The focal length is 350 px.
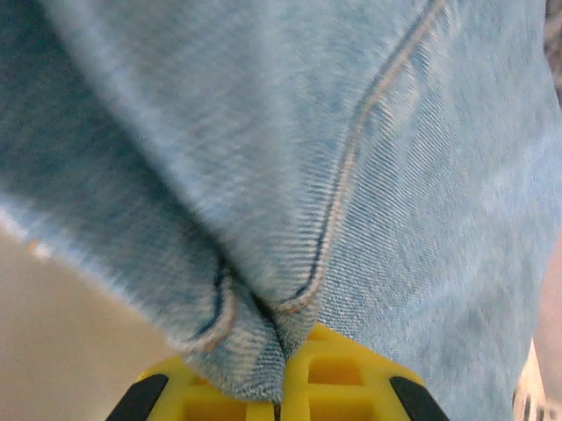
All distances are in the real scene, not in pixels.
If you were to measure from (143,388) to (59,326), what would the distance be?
32 millimetres

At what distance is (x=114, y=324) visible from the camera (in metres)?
0.085

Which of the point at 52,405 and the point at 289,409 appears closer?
the point at 289,409

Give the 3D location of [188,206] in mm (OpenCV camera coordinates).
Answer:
(-16, -1, 63)

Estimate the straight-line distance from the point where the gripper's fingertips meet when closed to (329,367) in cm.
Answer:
2.5

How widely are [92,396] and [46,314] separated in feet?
0.077

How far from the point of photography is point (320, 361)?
0.234 feet

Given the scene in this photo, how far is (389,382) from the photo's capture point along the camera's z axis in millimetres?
61

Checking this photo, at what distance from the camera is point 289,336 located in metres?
0.071

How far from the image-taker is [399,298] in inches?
5.10

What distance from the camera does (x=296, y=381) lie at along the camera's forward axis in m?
0.062

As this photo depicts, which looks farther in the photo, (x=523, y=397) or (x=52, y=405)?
(x=523, y=397)

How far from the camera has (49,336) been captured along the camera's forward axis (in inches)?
3.00

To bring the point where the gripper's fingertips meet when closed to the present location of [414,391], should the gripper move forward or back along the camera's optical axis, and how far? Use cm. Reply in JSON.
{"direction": "back", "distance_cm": 3.5}

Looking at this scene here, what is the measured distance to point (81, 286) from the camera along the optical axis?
0.080 m

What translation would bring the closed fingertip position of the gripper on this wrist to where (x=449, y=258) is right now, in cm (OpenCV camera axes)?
(7.6, -1.4, 5.7)

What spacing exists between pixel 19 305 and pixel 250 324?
0.169ft

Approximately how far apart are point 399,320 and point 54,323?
11.2 centimetres

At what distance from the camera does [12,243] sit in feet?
0.235

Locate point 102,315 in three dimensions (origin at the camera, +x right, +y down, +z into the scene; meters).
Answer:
(-0.042, 0.025, 0.083)

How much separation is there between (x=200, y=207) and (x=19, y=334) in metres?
0.050

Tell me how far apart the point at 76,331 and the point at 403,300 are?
10.8 centimetres

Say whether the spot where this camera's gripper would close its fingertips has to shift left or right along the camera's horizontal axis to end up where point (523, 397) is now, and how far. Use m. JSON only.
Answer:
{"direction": "right", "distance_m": 0.235}

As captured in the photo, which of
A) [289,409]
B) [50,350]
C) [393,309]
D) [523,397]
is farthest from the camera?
[523,397]

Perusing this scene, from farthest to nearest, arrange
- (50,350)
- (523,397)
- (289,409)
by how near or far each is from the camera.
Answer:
1. (523,397)
2. (50,350)
3. (289,409)

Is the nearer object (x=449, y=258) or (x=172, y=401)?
(x=172, y=401)

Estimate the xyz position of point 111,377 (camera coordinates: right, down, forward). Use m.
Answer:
(-0.041, 0.041, 0.085)
